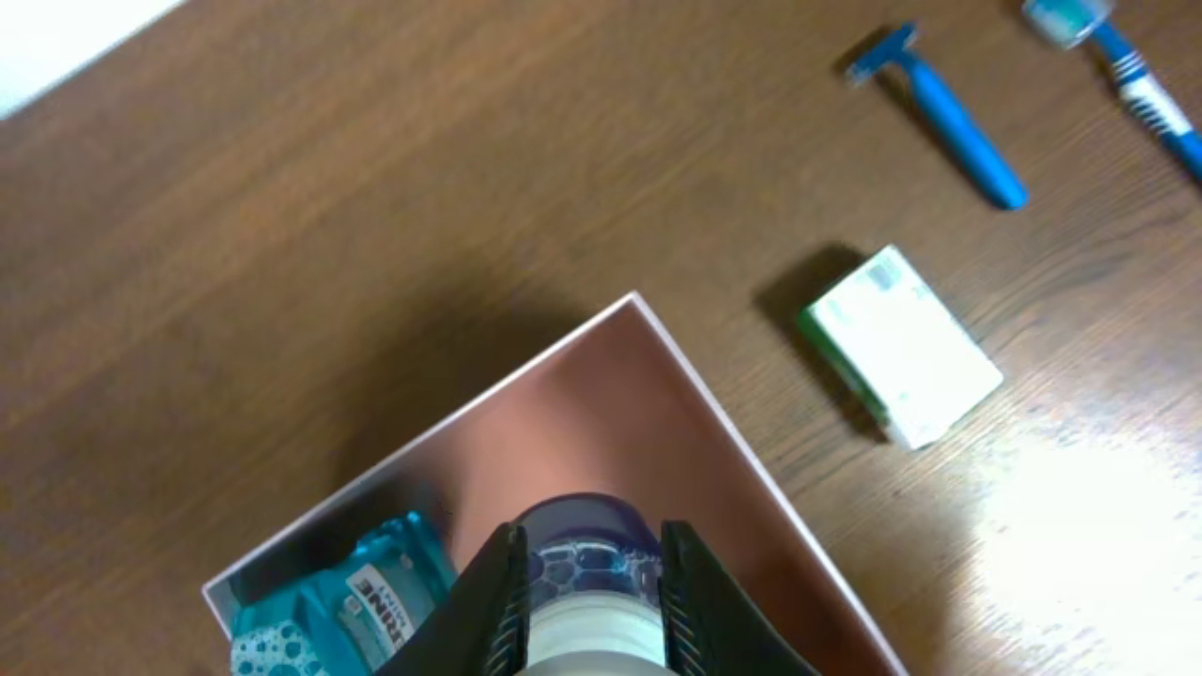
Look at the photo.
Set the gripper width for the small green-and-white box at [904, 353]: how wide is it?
Approximately 5.8 cm.
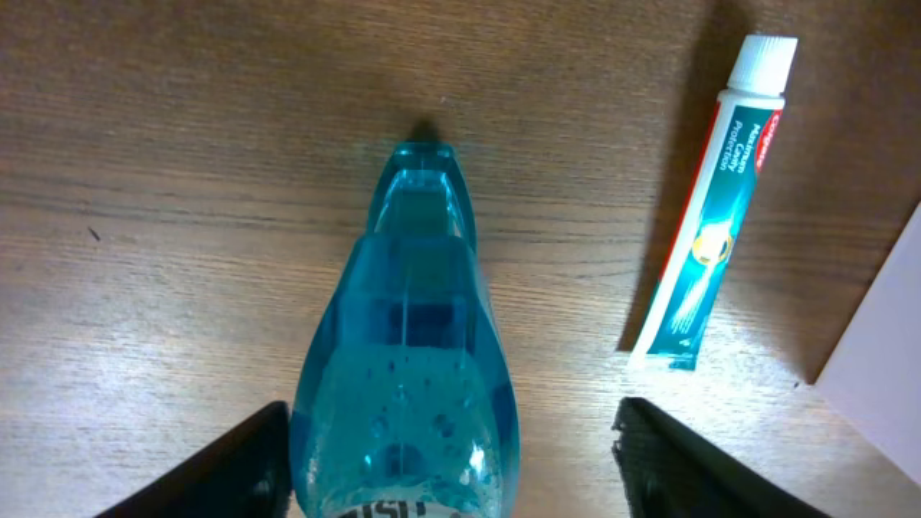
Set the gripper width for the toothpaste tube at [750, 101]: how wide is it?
Approximately 2.2 cm.
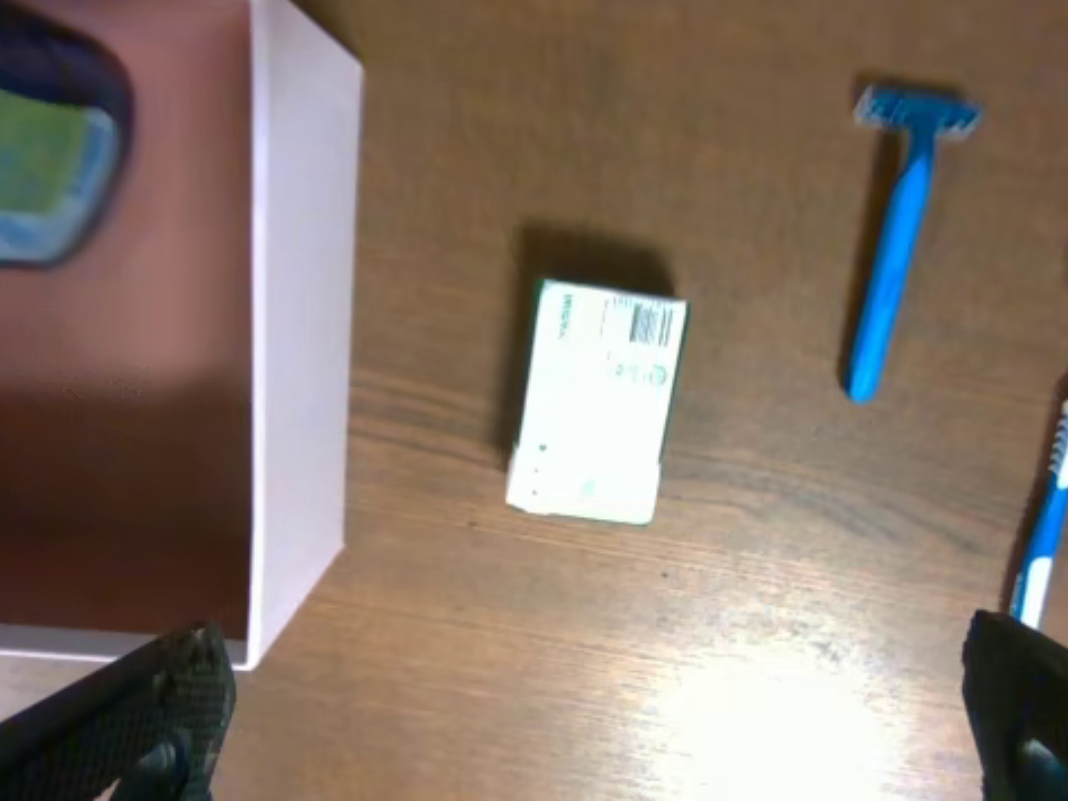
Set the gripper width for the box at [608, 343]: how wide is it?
Approximately 5.2 cm.
